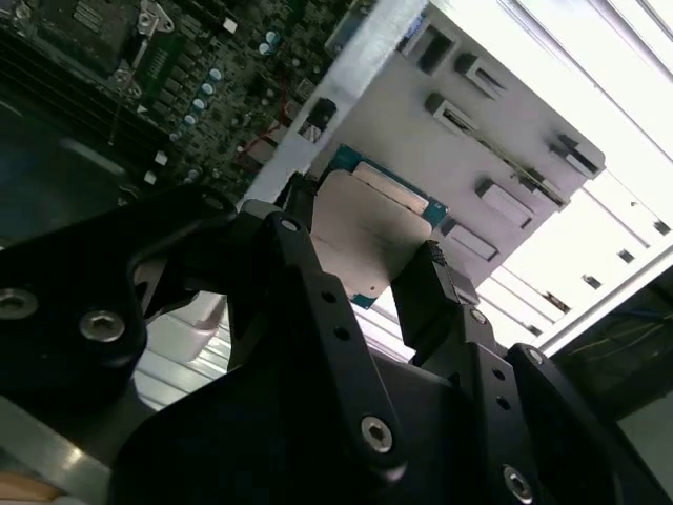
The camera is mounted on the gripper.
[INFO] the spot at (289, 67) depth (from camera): 30.9cm
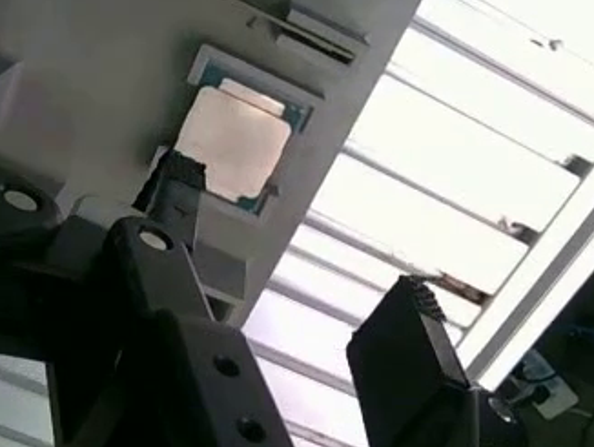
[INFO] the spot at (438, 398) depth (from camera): 12.8cm
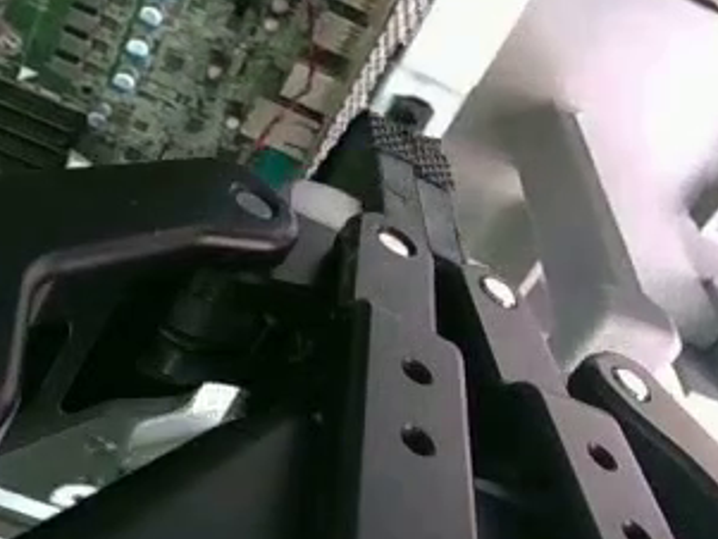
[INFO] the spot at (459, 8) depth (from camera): 18.5cm
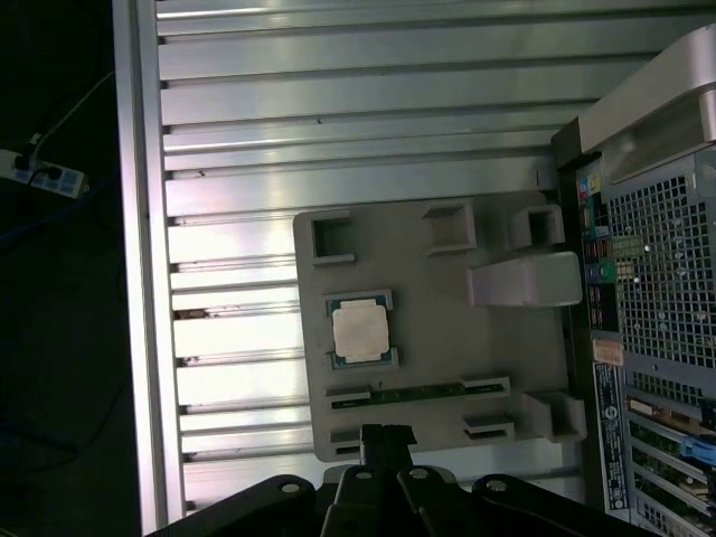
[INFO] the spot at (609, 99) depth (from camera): 29.0cm
